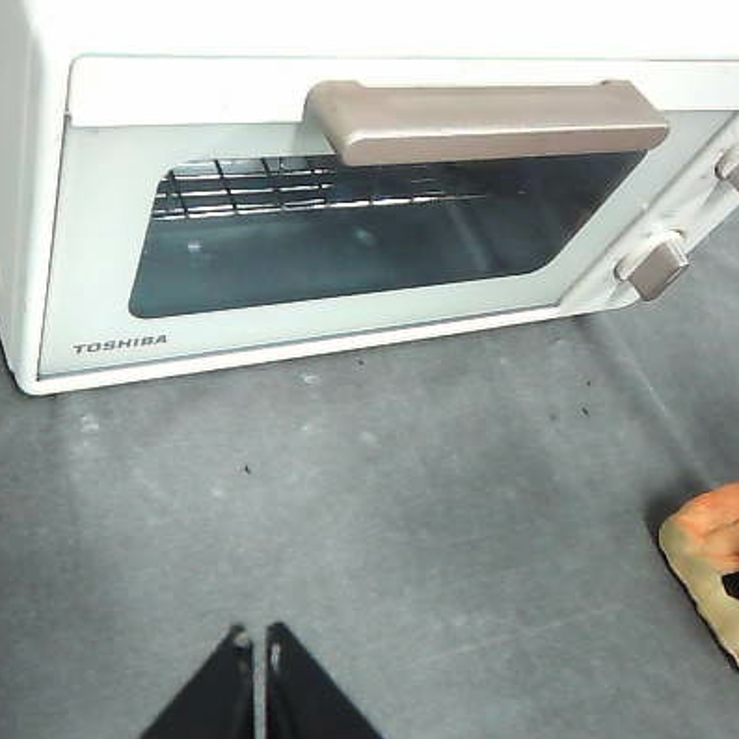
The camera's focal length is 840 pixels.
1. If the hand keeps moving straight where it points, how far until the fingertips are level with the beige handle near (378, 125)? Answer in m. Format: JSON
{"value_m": 0.163}
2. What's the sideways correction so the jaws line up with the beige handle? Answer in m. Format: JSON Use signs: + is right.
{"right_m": 0.036}
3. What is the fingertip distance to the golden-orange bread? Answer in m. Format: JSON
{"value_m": 0.379}
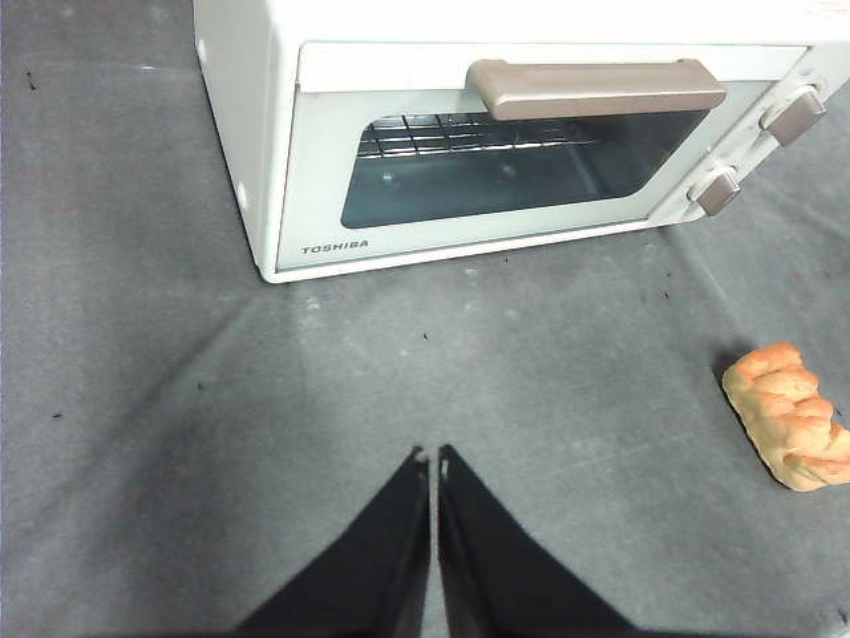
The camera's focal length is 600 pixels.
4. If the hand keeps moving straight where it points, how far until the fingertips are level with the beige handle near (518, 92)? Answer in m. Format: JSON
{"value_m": 0.162}
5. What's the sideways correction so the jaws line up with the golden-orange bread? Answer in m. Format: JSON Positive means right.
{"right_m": 0.234}
